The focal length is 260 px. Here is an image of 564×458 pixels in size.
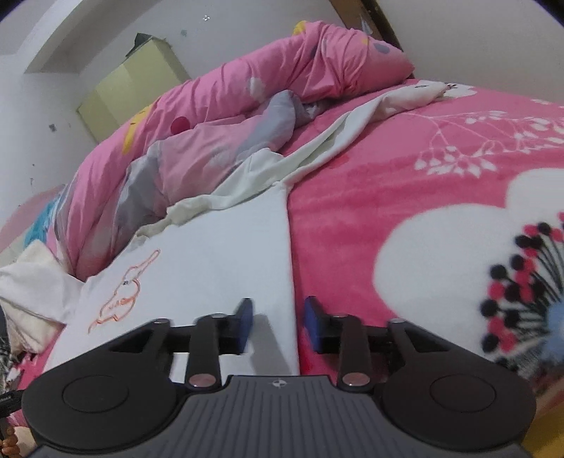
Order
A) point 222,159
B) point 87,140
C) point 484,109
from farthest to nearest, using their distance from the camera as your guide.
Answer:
1. point 87,140
2. point 222,159
3. point 484,109

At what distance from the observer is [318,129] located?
51.7 centimetres

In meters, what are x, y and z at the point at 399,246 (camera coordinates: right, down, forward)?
(0.075, 0.003, 0.158)

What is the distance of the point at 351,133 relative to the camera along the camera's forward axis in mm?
355

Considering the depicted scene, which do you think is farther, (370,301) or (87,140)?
(87,140)

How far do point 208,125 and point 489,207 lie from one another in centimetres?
53.3

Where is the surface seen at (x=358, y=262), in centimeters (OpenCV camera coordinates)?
(4.9, 1.4, 16.7)

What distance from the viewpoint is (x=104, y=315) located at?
306 mm

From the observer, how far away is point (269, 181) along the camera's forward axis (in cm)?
35.6

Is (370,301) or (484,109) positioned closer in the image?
(370,301)

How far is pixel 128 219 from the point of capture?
1.868 feet

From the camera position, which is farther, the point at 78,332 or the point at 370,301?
the point at 78,332

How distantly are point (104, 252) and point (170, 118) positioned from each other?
40.0 centimetres

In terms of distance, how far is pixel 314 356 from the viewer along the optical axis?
124mm

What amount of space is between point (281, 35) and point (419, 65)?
1.400m

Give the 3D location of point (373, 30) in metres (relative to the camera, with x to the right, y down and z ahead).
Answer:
(0.639, -1.520, 1.338)

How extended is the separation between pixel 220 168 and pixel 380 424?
19.70 inches

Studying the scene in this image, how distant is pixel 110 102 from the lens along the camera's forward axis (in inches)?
69.87

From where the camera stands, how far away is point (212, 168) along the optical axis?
0.489 m

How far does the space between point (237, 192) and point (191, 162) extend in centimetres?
17.7

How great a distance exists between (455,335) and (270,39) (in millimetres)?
2715

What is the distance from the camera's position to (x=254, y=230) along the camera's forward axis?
269 millimetres

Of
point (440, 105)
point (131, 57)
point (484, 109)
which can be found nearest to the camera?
point (484, 109)
